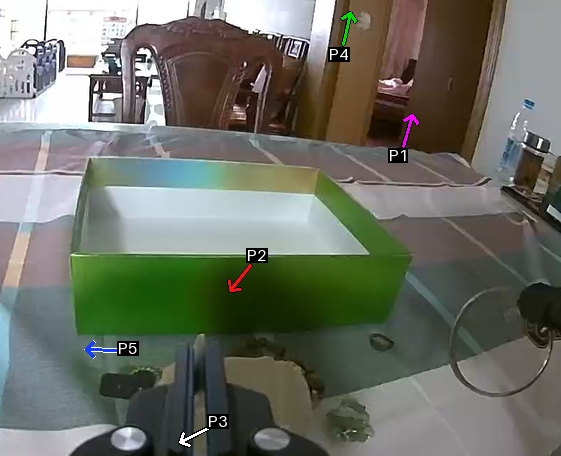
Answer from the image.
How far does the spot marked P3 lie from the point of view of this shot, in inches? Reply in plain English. Roughly 3.1 in.
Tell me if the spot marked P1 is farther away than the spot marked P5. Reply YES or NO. YES
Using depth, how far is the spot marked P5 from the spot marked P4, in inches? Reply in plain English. Roughly 95.0 in in a straight line.
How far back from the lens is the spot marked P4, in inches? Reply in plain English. Roughly 87.8 in from the viewpoint.
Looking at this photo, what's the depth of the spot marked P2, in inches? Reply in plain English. Roughly 12.3 in.
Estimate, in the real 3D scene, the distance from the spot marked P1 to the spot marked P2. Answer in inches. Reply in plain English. Around 140.3 in, point to point.
